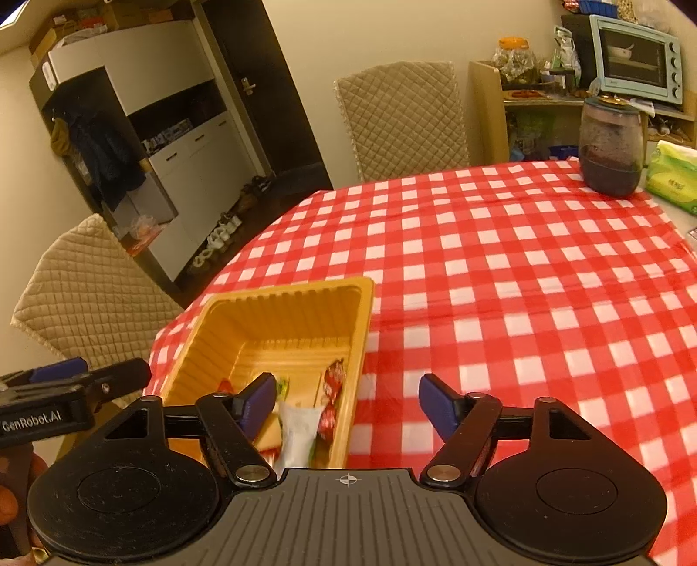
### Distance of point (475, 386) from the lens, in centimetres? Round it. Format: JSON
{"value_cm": 28}

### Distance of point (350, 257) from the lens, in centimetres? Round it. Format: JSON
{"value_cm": 48}

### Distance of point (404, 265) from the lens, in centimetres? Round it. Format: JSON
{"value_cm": 43}

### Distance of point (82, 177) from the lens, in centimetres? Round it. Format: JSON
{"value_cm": 150}

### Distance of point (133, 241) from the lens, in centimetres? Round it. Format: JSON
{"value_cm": 192}

